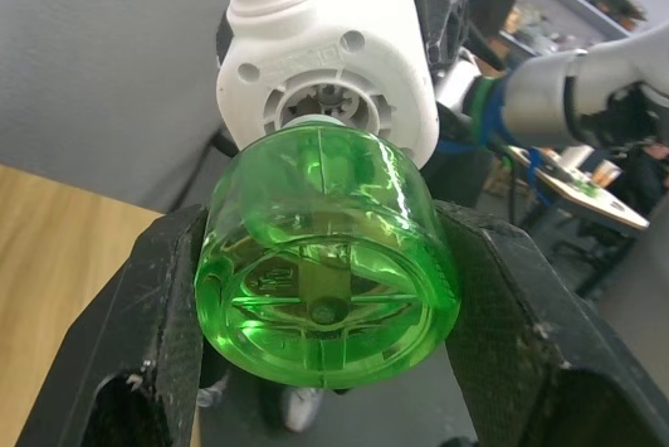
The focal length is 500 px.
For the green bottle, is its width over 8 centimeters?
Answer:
Nope.
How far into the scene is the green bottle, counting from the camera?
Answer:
8.0 centimeters.
